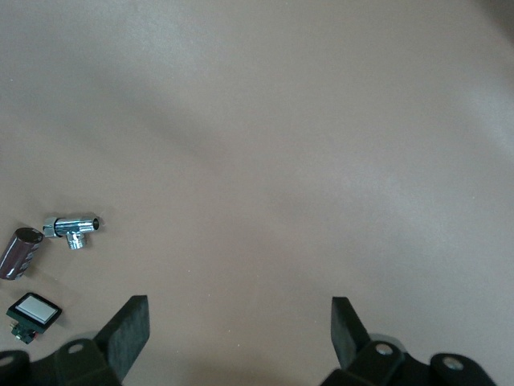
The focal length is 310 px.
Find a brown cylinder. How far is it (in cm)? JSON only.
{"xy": [26, 240], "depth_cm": 36.6}
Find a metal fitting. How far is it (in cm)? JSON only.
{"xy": [56, 227], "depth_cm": 36.3}
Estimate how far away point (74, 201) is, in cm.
37.7
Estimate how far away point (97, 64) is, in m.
0.342
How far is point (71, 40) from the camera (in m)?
0.336
